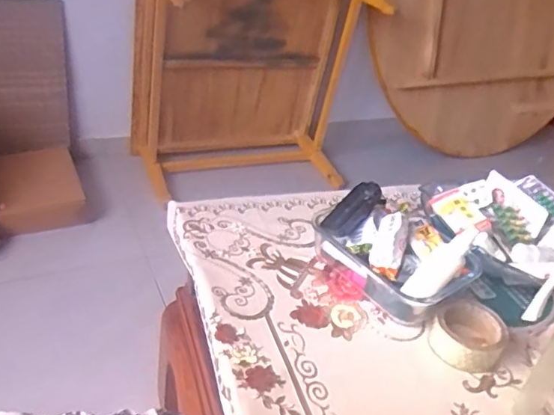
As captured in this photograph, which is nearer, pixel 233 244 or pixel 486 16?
pixel 233 244

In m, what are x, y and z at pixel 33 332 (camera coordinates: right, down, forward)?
(-0.652, 0.332, 1.374)

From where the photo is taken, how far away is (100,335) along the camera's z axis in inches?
55.00

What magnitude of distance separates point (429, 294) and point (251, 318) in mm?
228

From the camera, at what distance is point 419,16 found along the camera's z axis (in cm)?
194.8

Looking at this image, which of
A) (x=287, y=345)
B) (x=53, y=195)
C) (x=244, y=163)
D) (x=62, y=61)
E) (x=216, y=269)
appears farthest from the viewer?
(x=244, y=163)

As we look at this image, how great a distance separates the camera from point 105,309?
1419mm

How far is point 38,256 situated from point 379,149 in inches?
63.71

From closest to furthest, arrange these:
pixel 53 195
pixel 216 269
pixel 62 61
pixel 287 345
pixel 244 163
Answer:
pixel 287 345
pixel 216 269
pixel 53 195
pixel 62 61
pixel 244 163

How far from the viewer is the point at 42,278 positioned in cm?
142.1

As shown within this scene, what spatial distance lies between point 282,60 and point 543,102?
1.279 m

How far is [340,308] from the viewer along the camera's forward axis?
707 millimetres

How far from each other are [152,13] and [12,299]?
93.0cm

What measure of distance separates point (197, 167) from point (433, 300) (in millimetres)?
1442

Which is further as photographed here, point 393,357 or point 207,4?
point 207,4

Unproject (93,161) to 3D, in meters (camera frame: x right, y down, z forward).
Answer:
(-0.706, -0.177, 1.947)

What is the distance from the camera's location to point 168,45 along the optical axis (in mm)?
1751

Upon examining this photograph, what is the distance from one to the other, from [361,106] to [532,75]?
2.744ft

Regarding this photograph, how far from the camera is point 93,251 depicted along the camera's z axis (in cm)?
149.6

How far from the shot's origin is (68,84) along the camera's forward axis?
180.4cm

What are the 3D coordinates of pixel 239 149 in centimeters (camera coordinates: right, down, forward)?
(-15.8, -24.1, 211.3)

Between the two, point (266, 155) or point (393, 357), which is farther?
point (266, 155)

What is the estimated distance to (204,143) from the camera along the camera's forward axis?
2.081 m
